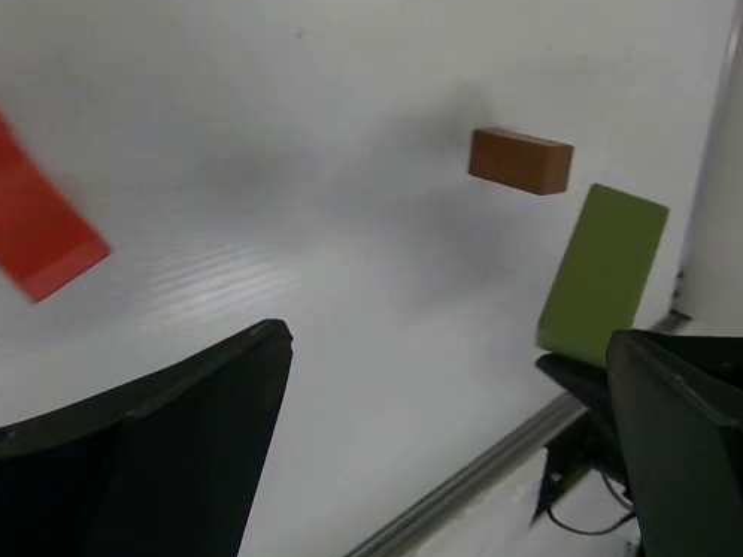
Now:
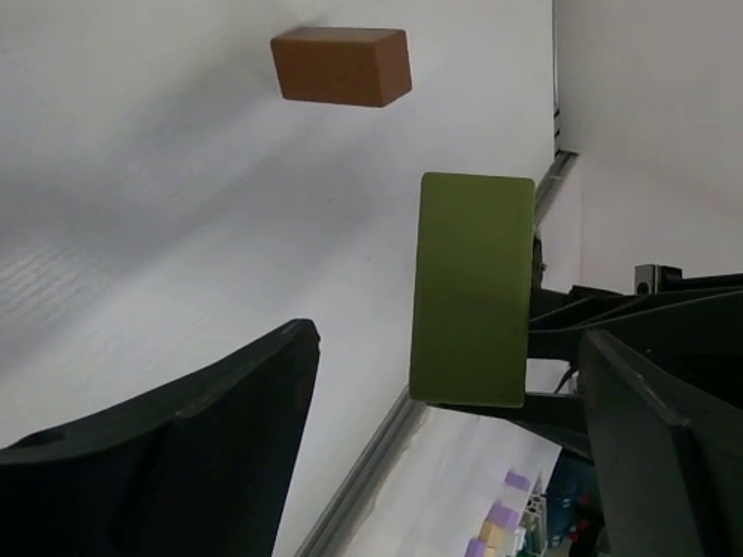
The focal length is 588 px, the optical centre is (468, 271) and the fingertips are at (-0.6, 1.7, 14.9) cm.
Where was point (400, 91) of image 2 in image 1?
[556, 189]
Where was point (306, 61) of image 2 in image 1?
[494, 149]
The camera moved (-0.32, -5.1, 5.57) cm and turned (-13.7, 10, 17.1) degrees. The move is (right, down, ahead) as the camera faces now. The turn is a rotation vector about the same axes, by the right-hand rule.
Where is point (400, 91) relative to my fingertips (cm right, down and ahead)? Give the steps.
Same point in image 1: (556, 189)
Lens distortion: small
Without the rotation = (556, 189) rotated by (13.7, -10, -17.1) degrees = (405, 32)
Parallax in y = 32 - 91 = -59 px
Pixels from centre = 32 - 271 = -239 px
Depth = (focal length * move down - pixels from centre * move ahead) / parallax = (588 * (-5.1) - (-239) * 5.57) / (-59) = (-2998.8 - (-1331.23)) / (-59) = -1667.57 / (-59) = 28.3 cm
Right of the camera = (x - centre x) * depth / focal length = (400 - 468) * 28.3 / 588 = -3.3 cm
Down from the camera = (y - centre y) * depth / focal length = (91 - 271) * 28.3 / 588 = -8.7 cm
Offset = (right, down, depth) - fingertips = (-3.3, -8.7, 28.3) - (-0.6, 1.7, 14.9) = (-2.7, -10.4, 13.4) cm
Is that point where the fingertips would close? no
